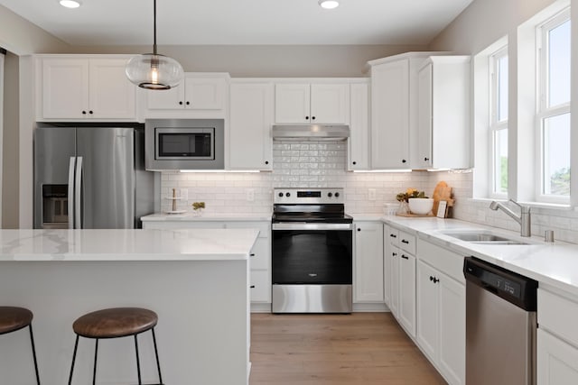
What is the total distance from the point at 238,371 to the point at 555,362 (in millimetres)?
1503

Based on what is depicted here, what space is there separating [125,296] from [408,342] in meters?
2.17

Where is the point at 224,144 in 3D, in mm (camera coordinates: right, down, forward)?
(-652, -483, 4113)

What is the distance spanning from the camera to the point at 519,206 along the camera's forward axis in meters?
2.54

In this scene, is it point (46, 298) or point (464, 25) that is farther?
point (464, 25)

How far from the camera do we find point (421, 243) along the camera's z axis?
2848mm

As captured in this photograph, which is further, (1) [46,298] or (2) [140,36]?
(2) [140,36]

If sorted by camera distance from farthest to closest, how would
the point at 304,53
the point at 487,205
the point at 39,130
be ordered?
the point at 304,53 > the point at 39,130 > the point at 487,205

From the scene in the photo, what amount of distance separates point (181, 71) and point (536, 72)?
2274 millimetres

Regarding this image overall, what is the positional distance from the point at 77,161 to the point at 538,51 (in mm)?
3768

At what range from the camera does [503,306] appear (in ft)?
5.69

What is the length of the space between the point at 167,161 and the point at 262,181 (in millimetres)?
1037

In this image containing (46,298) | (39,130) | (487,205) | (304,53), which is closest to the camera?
(46,298)

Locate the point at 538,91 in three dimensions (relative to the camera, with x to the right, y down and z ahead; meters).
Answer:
(1.64, -0.66, 2.67)

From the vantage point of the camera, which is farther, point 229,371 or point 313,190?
point 313,190

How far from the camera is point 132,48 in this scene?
4508mm

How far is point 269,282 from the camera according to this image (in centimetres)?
394

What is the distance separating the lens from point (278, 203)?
439cm

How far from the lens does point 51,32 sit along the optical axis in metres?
4.11

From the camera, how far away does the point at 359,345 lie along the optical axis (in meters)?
3.14

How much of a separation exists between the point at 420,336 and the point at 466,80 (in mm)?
2144

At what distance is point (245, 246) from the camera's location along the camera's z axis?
6.67 ft

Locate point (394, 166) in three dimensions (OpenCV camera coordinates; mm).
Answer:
(1022, -254, 3955)
